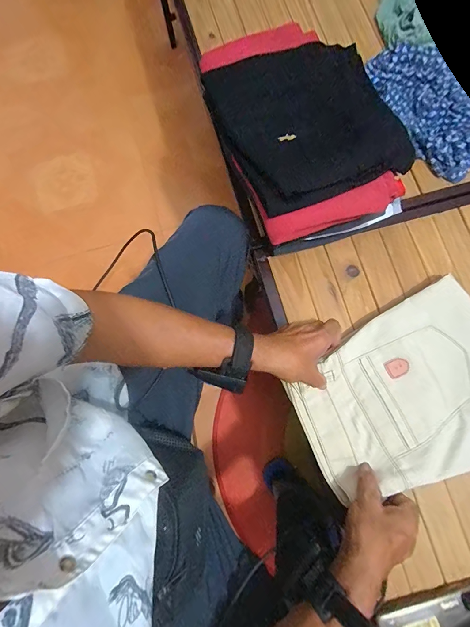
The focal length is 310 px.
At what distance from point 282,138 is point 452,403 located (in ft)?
1.514

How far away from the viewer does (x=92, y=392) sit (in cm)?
39.4

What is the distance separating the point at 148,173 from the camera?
932 mm

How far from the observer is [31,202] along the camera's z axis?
976 millimetres

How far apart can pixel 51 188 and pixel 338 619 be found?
1.163m

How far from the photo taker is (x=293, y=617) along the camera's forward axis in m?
0.329

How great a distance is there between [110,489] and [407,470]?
1.261ft

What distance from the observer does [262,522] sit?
745mm

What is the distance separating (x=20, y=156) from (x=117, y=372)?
39.79 inches

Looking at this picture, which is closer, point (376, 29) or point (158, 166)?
point (376, 29)

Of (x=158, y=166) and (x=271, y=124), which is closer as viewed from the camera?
(x=271, y=124)

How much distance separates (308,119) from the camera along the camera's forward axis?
46.4 centimetres

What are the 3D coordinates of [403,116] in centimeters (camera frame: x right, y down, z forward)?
(30.9, -36.1, 56.5)

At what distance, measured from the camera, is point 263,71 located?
477 millimetres

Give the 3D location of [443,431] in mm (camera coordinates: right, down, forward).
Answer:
(298, 169, 439)

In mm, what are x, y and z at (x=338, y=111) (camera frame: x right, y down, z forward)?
(155, -301, 460)

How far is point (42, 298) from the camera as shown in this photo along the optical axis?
27.0 centimetres

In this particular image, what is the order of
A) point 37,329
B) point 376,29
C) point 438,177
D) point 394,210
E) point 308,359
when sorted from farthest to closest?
1. point 376,29
2. point 438,177
3. point 394,210
4. point 308,359
5. point 37,329

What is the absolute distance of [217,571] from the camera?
397 millimetres

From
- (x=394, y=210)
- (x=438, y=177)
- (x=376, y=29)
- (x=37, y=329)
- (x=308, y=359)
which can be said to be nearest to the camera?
(x=37, y=329)

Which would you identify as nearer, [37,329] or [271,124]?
[37,329]

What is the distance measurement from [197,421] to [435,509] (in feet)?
1.822
